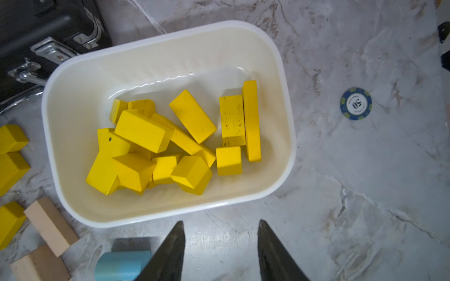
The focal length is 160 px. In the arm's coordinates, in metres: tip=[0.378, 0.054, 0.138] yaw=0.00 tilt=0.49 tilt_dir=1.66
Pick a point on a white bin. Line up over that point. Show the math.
White bin: at (289, 146)
Spot straight below the gripper: (225, 196)
Offset right in the picture ≈ 0.062 m
Offset up in the picture ≈ 0.046 m
Picture right, in the arm's axes = (cos(yaw), sin(yaw)) = (cos(0.00), sin(0.00)) = (1.000, 0.000)
Picture up, in the arm's axes = (-sin(yaw), cos(yaw)) = (0.000, 1.000)
Move = offset right × picture right + offset up × picture up = 0.062 × (1.000, 0.000) + 0.046 × (0.000, 1.000) = (0.062, 0.046) m
Goal = tip + move = (0.378, 0.054) + (0.062, 0.046) = (0.440, 0.100) m
Distance to move = √(0.062² + 0.046²) = 0.077 m
Lined up before the move (within 0.02 m)? 0.077 ≥ 0.02, so no
